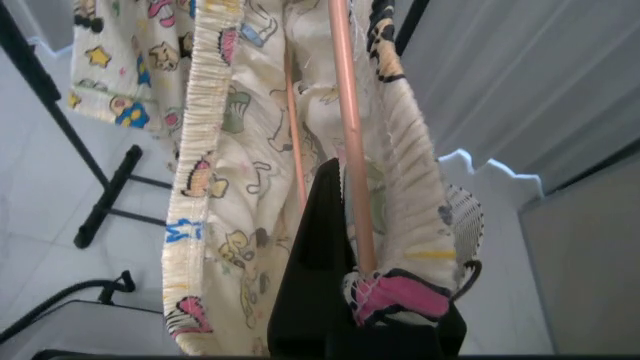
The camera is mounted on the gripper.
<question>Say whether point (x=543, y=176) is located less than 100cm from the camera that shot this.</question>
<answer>no</answer>
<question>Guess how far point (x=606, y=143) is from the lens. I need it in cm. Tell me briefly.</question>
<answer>The estimated depth of point (x=606, y=143) from the camera is 136.3cm.</answer>
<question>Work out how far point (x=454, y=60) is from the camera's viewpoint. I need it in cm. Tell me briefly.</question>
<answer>In this image, the depth of point (x=454, y=60) is roughly 114.9cm.</answer>
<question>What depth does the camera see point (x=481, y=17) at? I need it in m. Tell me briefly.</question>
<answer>The range from the camera to point (x=481, y=17) is 1.011m.</answer>
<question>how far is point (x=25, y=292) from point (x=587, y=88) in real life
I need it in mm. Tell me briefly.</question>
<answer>The real-world distance between point (x=587, y=88) and point (x=25, y=292) is approximately 1984mm.</answer>
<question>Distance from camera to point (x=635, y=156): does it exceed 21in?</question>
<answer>yes</answer>
